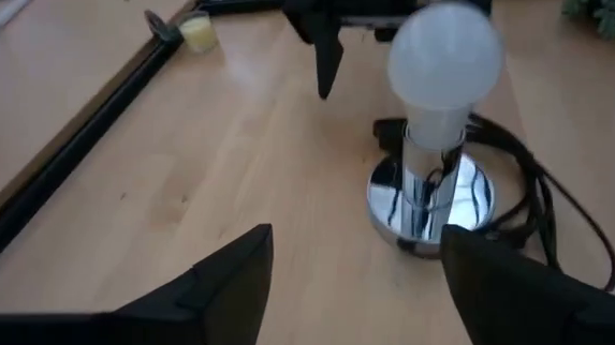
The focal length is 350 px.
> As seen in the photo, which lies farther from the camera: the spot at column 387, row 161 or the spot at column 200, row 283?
the spot at column 387, row 161
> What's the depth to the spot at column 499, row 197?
about 28.6 centimetres
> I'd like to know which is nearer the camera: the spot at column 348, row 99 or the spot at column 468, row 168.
the spot at column 468, row 168
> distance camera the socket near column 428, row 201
about 26.4 centimetres
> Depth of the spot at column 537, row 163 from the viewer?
about 28.1 centimetres
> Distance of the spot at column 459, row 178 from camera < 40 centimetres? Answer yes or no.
yes
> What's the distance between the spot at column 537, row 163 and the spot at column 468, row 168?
about 5.8 centimetres
